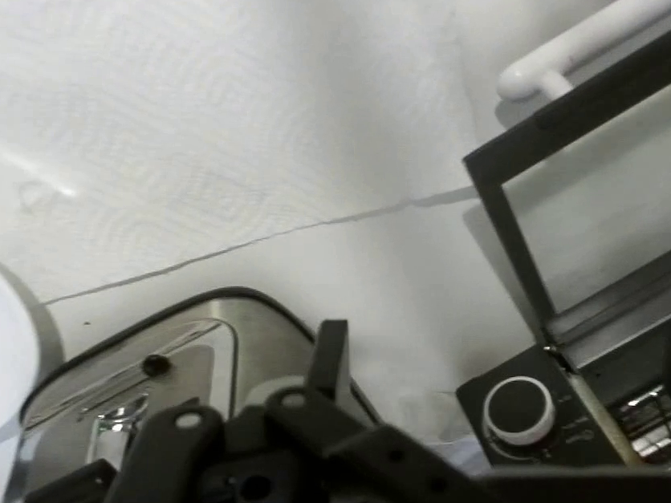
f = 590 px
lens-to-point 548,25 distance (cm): 30
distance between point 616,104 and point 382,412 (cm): 26
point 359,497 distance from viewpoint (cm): 9
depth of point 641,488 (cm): 9
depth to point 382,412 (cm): 43
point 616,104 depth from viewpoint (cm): 28
